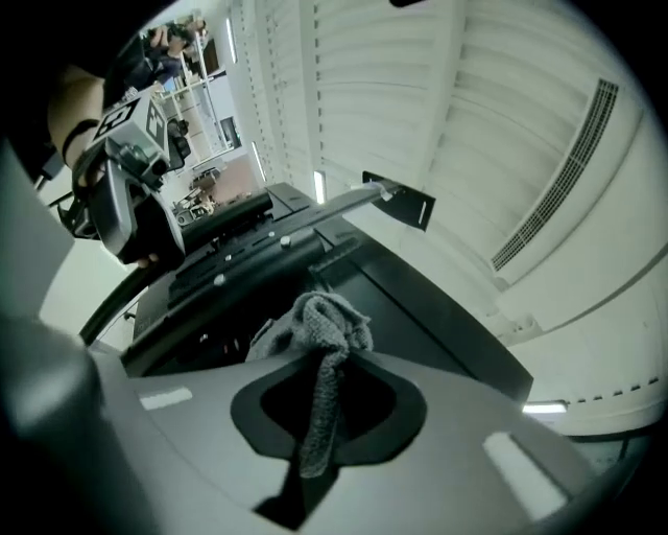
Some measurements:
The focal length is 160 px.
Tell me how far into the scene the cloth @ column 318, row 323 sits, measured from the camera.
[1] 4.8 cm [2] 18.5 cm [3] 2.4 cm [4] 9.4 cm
4
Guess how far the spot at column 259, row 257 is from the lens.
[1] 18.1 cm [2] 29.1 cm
1
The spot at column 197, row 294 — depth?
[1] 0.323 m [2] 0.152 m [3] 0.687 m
2
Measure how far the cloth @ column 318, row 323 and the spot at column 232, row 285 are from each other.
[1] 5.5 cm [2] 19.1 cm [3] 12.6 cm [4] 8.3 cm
3
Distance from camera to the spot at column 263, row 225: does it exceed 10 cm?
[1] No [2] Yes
2
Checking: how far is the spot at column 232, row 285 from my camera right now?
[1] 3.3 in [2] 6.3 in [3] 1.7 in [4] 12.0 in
2
